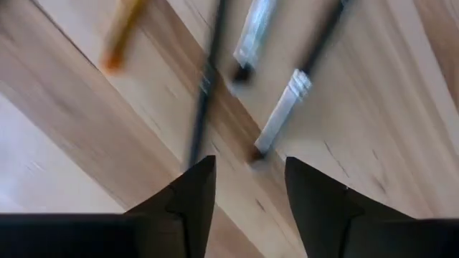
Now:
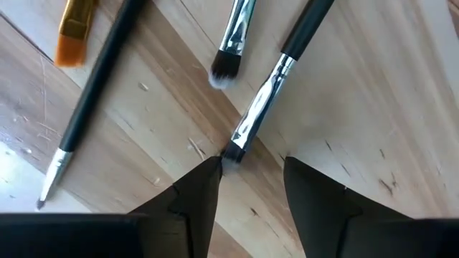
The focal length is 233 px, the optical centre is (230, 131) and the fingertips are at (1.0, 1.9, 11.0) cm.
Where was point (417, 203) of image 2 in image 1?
[407, 200]
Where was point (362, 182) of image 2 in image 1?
[358, 180]
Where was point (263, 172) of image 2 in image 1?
[272, 172]
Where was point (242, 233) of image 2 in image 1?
[252, 230]
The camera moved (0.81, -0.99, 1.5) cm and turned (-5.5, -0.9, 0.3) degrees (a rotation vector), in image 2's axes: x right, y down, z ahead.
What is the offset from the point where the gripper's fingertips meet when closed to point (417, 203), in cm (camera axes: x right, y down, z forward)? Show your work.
In image 1: (407, 200)
Lens distortion: small
With the camera's turn undone = (407, 200) rotated by (5.5, 0.9, -0.3) degrees = (409, 176)
Shift in y = 176 - 203 = -27 px
Pixels from centre = 176 - 131 = 45 px
Depth = (focal length * move down - pixels from centre * move ahead) / shift = (233 * (-0.99) - 45 * 1.5) / (-27) = (-230.67 - 67.5) / (-27) = -298.17 / (-27) = 11.0 cm
Right of the camera = (x - centre x) * depth / focal length = (417 - 230) * 11.0 / 233 = 8.8 cm
Down from the camera = (y - centre y) * depth / focal length = (203 - 131) * 11.0 / 233 = 3.4 cm
From the fingertips = (right, down, depth) - fingertips = (8.8, 3.4, 11.0) - (1.0, 1.9, 11.0) = (7.8, 1.5, 0.0) cm
Is that point where the fingertips would close? no
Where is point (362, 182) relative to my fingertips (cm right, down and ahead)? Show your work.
In image 1: (358, 180)
Lens distortion: small
With the camera's turn undone = (358, 180) rotated by (5.5, 0.9, -0.3) degrees = (361, 157)
Shift in y = 157 - 182 = -25 px
Pixels from centre = 157 - 131 = 26 px
Depth = (focal length * move down - pixels from centre * move ahead) / shift = (233 * (-0.99) - 26 * 1.5) / (-25) = (-230.67 - 39) / (-25) = -269.67 / (-25) = 10.8 cm
Right of the camera = (x - centre x) * depth / focal length = (362 - 230) * 10.8 / 233 = 6.1 cm
Down from the camera = (y - centre y) * depth / focal length = (182 - 131) * 10.8 / 233 = 2.4 cm
From the fingertips = (right, down, depth) - fingertips = (6.1, 2.4, 10.8) - (1.0, 1.9, 11.0) = (5.1, 0.5, -0.2) cm
Is that point where the fingertips would close? no
